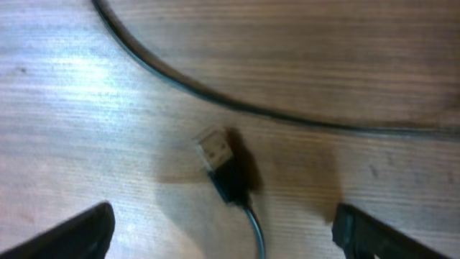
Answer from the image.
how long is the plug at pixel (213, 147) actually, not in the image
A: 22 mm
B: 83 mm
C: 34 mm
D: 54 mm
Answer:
C
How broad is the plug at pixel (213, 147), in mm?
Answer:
13 mm
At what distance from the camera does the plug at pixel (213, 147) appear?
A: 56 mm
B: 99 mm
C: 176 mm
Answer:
B
